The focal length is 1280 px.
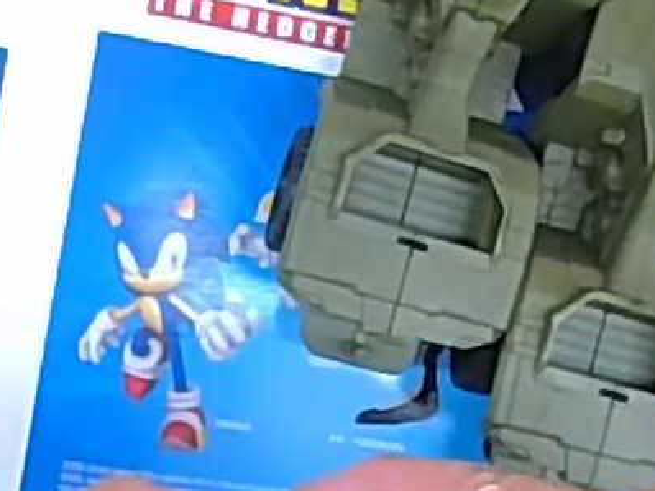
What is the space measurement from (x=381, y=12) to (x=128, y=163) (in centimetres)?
10.5

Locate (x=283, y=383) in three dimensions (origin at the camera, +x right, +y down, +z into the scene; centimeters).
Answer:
(-1.6, 5.1, 47.1)

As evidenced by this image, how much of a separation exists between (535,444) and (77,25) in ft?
0.700

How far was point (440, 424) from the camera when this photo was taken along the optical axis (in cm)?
47.6

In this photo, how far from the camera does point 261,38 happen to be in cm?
46.4

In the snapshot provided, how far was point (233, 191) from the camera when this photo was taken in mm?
465

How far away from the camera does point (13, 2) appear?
1.467 feet

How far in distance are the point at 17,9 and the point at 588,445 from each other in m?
0.246

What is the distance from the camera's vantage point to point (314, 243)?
403 mm

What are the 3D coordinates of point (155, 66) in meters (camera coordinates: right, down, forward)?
(-0.062, -0.064, 0.457)

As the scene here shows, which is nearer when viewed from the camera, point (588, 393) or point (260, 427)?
point (588, 393)

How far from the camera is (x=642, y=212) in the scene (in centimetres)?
42.3

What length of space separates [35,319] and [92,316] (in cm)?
2.0

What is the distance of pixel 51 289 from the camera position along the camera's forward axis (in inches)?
17.92

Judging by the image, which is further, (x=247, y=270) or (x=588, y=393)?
(x=247, y=270)

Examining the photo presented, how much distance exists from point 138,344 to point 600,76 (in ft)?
0.613

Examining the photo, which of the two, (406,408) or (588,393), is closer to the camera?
(588,393)

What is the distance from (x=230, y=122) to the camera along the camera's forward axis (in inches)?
18.28

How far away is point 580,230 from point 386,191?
77mm

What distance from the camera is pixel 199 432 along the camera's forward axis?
0.466 m

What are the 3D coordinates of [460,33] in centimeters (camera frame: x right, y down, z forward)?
(4.3, -6.8, 40.7)
